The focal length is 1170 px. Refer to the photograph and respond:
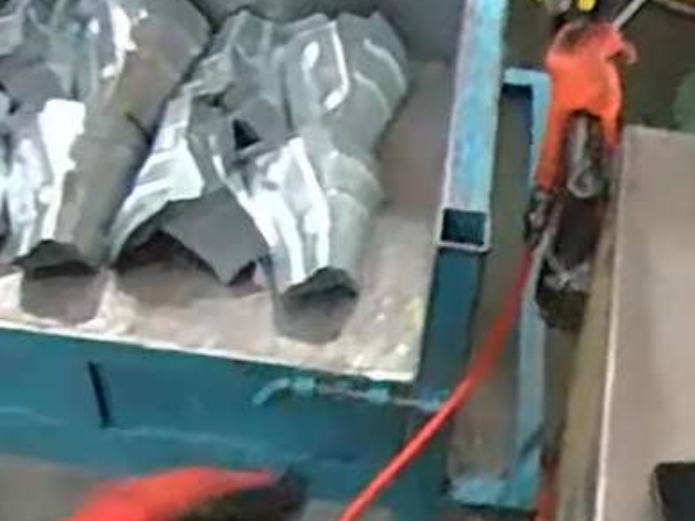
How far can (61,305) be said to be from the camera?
1.289 metres

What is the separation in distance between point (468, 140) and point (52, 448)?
0.527 metres

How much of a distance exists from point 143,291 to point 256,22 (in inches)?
15.59

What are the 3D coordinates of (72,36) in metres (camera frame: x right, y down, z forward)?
(-0.337, -0.275, 1.449)

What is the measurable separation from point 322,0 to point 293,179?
24.8 centimetres

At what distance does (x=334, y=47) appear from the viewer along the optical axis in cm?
138.2

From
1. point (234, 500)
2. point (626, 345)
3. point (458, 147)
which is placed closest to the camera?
point (234, 500)

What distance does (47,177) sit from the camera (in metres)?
1.284

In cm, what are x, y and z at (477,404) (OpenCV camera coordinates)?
(12.4, 13.7, 111.7)

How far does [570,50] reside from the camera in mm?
898

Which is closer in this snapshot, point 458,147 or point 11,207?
point 458,147

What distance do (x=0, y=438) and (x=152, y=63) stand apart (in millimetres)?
503

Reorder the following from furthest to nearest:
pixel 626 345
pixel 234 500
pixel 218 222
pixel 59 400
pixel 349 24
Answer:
pixel 349 24
pixel 218 222
pixel 59 400
pixel 626 345
pixel 234 500

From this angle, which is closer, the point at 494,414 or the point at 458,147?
the point at 458,147

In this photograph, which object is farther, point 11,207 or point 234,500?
point 11,207

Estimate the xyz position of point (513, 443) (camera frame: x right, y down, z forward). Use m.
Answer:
(0.159, 0.176, 1.124)

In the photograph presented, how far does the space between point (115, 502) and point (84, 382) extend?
551mm

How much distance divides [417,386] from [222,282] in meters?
0.360

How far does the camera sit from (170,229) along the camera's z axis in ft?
4.150

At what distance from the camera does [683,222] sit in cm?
78.0

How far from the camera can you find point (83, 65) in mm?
1435

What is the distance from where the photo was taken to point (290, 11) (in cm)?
147.0

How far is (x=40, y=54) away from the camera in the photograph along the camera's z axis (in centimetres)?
143.6
